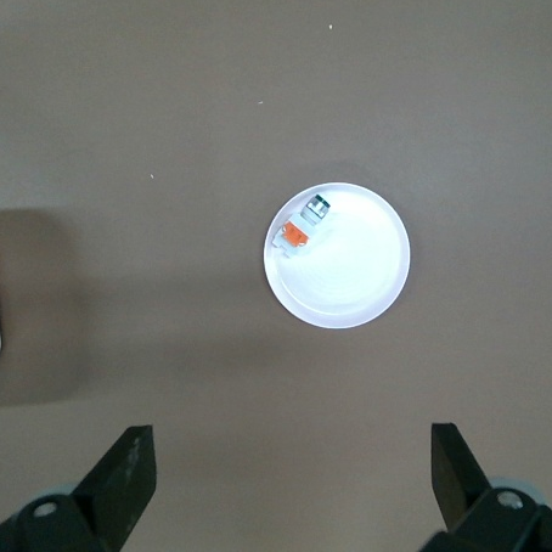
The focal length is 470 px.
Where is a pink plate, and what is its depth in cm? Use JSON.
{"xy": [351, 279], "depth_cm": 61.2}
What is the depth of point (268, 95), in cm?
59.4
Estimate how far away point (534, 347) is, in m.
0.624
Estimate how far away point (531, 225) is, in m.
0.611
